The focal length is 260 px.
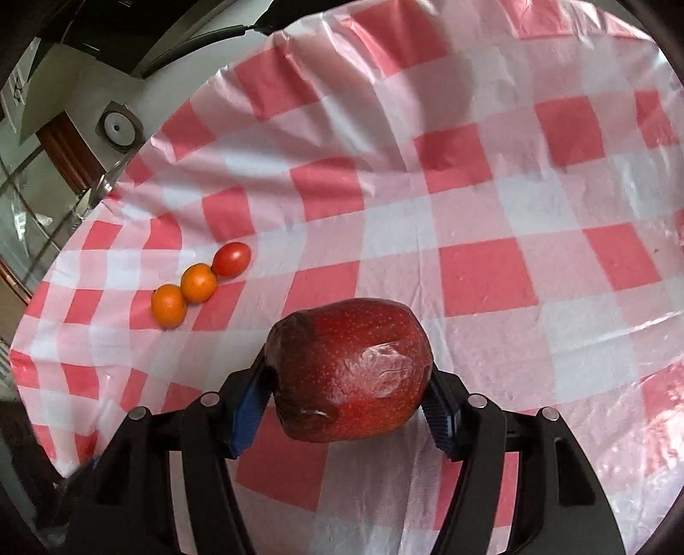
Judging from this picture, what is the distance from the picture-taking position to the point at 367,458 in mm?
104

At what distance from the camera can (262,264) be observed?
0.240 m

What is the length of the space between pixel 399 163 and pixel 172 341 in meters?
0.278

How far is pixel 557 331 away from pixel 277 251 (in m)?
0.230

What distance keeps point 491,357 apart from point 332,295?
4.32 inches

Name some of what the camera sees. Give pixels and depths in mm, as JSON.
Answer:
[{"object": "dark red apple", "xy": [348, 369], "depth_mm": 75}, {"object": "small red tomato", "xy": [231, 258], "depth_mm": 231}, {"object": "bench", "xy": [491, 276], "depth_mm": 139}]

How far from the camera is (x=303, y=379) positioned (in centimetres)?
7.6

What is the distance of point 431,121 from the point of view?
0.164m

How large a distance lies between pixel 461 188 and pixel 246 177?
0.192 m

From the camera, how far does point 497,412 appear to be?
6.3cm

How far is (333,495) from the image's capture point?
9.6cm

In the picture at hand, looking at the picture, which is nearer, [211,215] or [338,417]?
[338,417]

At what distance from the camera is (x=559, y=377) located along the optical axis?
8.7 cm

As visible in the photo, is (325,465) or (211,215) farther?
(211,215)

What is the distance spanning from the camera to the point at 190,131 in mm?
186

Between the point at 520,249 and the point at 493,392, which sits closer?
the point at 493,392

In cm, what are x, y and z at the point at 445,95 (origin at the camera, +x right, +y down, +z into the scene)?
(7.2, -13.3, 14.2)

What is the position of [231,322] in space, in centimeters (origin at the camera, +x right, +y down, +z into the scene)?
(-9.5, 3.4, 20.6)
